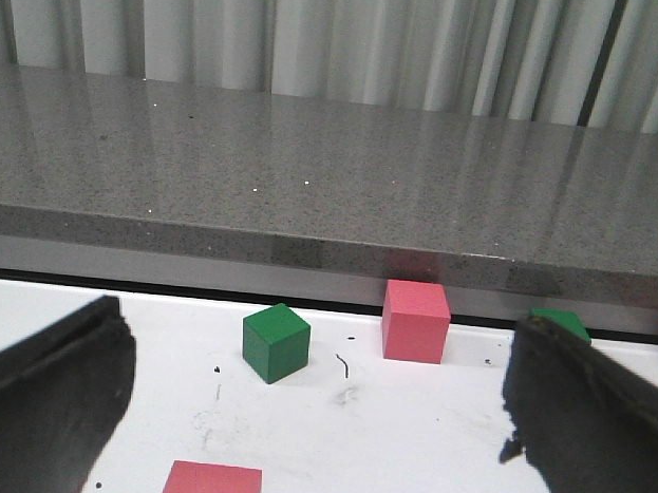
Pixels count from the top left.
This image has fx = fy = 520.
> Note to self: check how much farther pixel [652, 120] is from the camera than pixel [287, 165]. [mm] Digits only.
353
> Estimate the distance from the camera to pixel [409, 163]. [mm] Digits only.
800
> Compared with pixel [289, 479], is pixel [224, 362] closer to the camera?
No
> How much further from the lens than pixel [603, 485] is pixel [349, 35]? [mm] Digits only.
997
